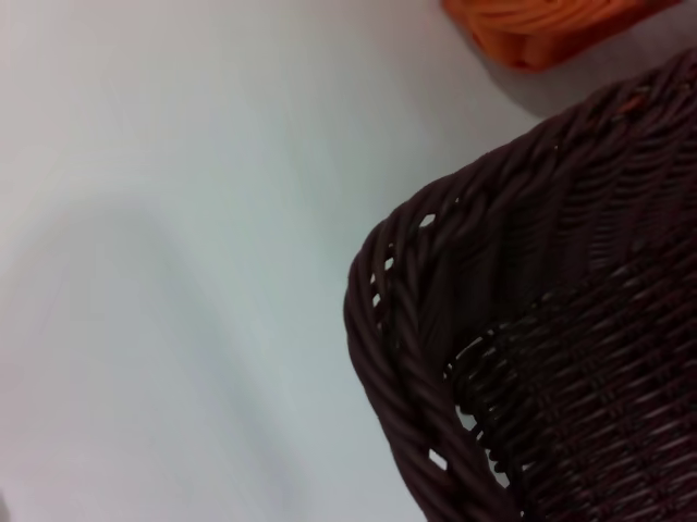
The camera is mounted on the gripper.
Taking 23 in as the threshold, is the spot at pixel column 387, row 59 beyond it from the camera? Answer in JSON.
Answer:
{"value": false}
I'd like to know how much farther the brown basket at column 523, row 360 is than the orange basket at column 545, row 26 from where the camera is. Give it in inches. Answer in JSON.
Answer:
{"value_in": 1.9}
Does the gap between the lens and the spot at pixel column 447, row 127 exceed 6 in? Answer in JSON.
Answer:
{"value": true}
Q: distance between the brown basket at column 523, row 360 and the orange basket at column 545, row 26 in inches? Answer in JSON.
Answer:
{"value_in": 4.6}
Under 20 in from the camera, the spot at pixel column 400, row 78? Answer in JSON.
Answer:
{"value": true}
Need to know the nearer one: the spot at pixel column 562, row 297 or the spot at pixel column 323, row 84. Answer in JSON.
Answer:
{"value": "spot at pixel column 562, row 297"}
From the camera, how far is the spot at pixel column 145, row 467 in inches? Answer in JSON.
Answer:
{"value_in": 10.4}
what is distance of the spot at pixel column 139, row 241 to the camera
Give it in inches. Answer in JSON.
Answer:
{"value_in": 11.1}
